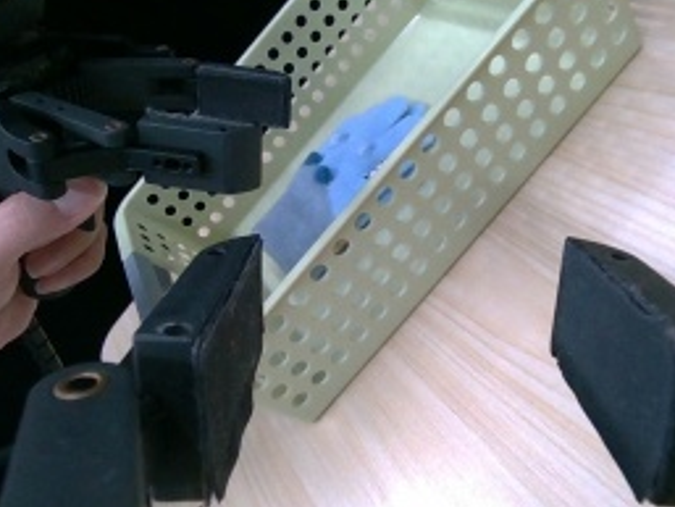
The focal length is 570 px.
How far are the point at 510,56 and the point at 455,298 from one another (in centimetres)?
11.9

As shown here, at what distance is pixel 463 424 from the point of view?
0.255 meters

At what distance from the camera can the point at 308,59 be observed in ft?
1.357

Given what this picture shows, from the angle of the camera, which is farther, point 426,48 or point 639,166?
point 426,48

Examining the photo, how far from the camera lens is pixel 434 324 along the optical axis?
0.953 feet

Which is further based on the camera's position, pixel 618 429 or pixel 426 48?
pixel 426 48

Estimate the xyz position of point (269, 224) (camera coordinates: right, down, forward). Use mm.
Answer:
(-43, -19, 367)

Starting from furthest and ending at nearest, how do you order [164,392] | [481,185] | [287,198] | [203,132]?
[287,198] > [481,185] > [203,132] > [164,392]

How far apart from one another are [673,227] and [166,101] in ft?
0.730

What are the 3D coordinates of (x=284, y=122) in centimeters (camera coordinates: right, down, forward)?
(-2.3, -5.8, 24.9)

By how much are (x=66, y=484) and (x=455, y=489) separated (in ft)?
0.721

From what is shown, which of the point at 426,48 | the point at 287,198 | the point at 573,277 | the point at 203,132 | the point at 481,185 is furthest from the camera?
the point at 426,48

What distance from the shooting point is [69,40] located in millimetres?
243

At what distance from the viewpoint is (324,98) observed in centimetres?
43.4

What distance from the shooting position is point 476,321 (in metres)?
0.275

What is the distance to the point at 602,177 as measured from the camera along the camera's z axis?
26.7cm

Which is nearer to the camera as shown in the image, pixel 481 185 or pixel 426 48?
pixel 481 185

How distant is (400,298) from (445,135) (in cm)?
8.6

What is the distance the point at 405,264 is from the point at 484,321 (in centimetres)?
4.6

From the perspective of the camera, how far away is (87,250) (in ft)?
0.812

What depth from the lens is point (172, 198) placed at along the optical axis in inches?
16.31

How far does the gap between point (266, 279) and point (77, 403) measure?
1.054ft

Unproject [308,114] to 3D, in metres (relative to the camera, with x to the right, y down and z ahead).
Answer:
(-0.022, -0.107, 0.435)
